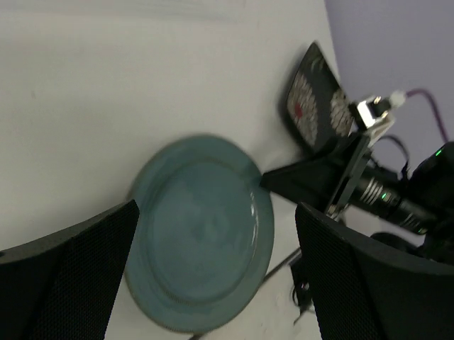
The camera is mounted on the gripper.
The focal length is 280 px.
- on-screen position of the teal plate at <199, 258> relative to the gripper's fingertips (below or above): Below
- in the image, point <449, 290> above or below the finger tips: Below
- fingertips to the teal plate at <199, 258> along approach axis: 43 mm
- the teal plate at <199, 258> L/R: Left
